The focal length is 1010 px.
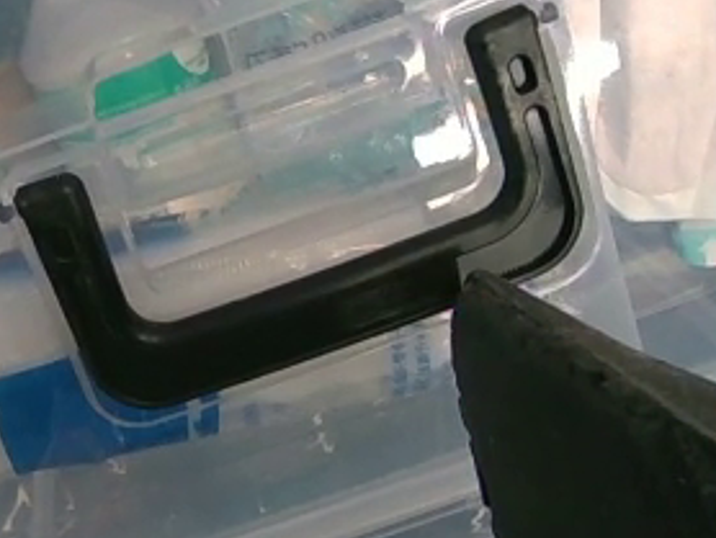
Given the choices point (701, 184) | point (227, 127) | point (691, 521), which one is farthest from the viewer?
point (701, 184)

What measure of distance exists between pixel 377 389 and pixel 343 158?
4.1cm

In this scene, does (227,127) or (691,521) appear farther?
(227,127)

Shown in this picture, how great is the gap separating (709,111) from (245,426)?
0.087 m

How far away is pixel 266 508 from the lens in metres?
0.175

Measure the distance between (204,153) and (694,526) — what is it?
0.082 meters

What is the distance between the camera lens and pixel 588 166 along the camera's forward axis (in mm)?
157

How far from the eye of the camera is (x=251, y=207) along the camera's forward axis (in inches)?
5.85

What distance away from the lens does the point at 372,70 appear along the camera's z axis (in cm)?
14.5

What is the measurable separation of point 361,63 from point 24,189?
0.169 feet

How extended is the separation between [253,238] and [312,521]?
54mm

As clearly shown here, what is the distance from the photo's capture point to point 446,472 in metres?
0.179

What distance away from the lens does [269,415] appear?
0.169 metres

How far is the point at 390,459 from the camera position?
17.5cm

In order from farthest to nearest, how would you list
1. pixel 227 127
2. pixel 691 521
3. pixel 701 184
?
1. pixel 701 184
2. pixel 227 127
3. pixel 691 521

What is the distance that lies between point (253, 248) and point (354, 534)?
5.7 cm

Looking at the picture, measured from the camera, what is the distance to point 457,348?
0.152 metres

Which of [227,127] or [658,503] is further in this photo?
[227,127]

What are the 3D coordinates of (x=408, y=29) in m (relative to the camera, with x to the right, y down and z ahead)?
(0.007, -0.034, 0.145)

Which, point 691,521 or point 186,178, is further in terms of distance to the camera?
point 186,178

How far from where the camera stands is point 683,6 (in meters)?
0.155

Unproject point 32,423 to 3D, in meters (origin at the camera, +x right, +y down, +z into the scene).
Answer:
(-0.051, 0.024, 0.155)

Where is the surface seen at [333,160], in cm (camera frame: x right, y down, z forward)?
(-0.4, -1.6, 14.8)
